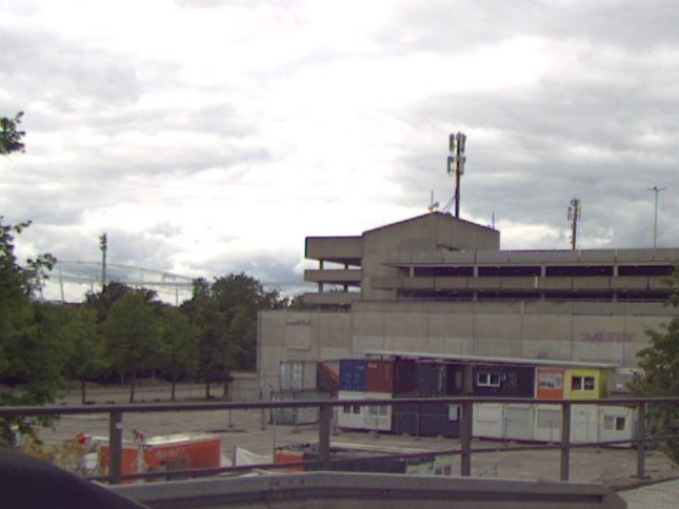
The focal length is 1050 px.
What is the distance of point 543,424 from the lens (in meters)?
78.6

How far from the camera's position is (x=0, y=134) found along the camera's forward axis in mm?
18410

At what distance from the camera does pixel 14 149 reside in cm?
1865

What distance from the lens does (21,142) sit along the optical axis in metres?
18.3

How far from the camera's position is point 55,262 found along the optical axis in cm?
2099

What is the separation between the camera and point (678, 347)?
108 feet

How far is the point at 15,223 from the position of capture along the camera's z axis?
20.3 meters
